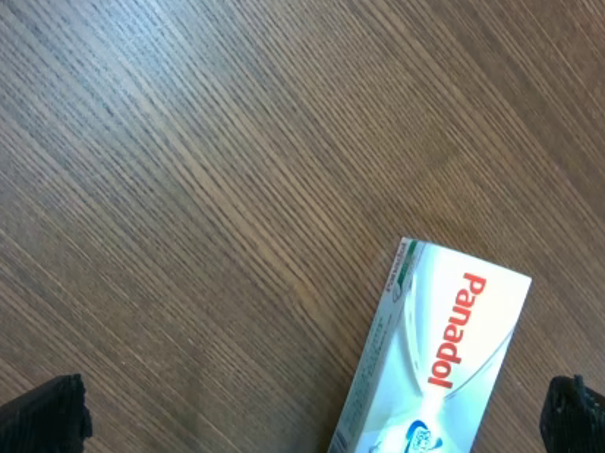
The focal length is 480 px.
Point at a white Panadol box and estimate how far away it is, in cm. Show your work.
Location: (448, 311)
Edges: (360, 361), (485, 405)
Size in the image = sqrt((485 - 360)^2 + (405 - 361)^2) = 133 px
True size: about 5.4 cm
Distance = focal length * true size / size in the image = 480 * 5.4 / 133 = 19.5 cm
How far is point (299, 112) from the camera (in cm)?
19.7
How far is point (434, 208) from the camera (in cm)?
21.1
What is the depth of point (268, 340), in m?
0.202
